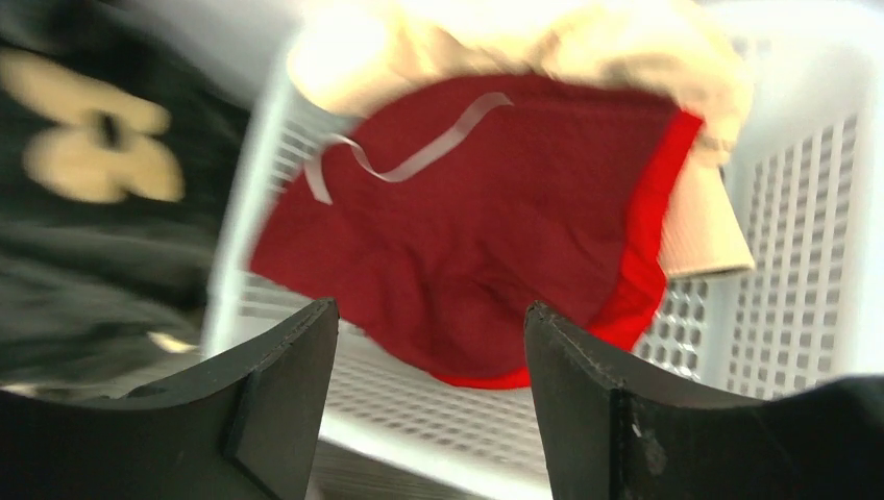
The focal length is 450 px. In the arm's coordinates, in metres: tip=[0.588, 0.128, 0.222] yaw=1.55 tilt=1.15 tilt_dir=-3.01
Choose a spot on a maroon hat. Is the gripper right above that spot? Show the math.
Maroon hat: pixel (449, 221)
Where the gripper would land: (512, 341)
Gap right in the picture ≈ -0.036 m
Gap up in the picture ≈ 0.082 m
Picture right, in the arm's axes = (cos(yaw), sin(yaw)) = (cos(1.55), sin(1.55)) = (0.021, 1.000)
Picture up, in the arm's axes = (-sin(yaw), cos(yaw)) = (-1.000, 0.021)
Move = gap right · picture right + gap up · picture up = -0.036 · (0.021, 1.000) + 0.082 · (-1.000, 0.021) = (-0.083, -0.034) m
Target = tip + move = (0.588, 0.128) + (-0.083, -0.034) = (0.505, 0.094) m
Distance to move = √((-0.083)² + (-0.034)²) = 0.090 m
Lined up (within 0.02 m)? 0.090 ≥ 0.02, so no
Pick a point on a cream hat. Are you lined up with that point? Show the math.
Cream hat: pixel (639, 44)
Where the gripper would land: (512, 341)
Gap right in the picture ≈ 0.086 m
Gap up in the picture ≈ 0.135 m
Picture right, in the arm's axes = (cos(yaw), sin(yaw)) = (cos(1.55), sin(1.55)) = (0.021, 1.000)
Picture up, in the arm's axes = (-sin(yaw), cos(yaw)) = (-1.000, 0.021)
Move = gap right · picture right + gap up · picture up = 0.086 · (0.021, 1.000) + 0.135 · (-1.000, 0.021) = (-0.133, 0.089) m
Target = tip + move = (0.588, 0.128) + (-0.133, 0.089) = (0.455, 0.217) m
Distance to move = √((-0.133)² + 0.089²) = 0.160 m
Lined up (within 0.02 m)? 0.160 ≥ 0.02, so no
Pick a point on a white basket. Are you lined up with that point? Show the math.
White basket: pixel (775, 330)
Where the gripper would land: (512, 341)
Gap right in the picture ≈ 0.146 m
Gap up in the picture ≈ -0.001 m
Picture right, in the arm's axes = (cos(yaw), sin(yaw)) = (cos(1.55), sin(1.55)) = (0.021, 1.000)
Picture up, in the arm's axes = (-sin(yaw), cos(yaw)) = (-1.000, 0.021)
Move = gap right · picture right + gap up · picture up = 0.146 · (0.021, 1.000) + (-0.001) · (-1.000, 0.021) = (0.004, 0.146) m
Target = tip + move = (0.588, 0.128) + (0.004, 0.146) = (0.592, 0.274) m
Distance to move = √(0.004² + 0.146²) = 0.146 m
Lined up (within 0.02 m)? 0.146 ≥ 0.02, so no
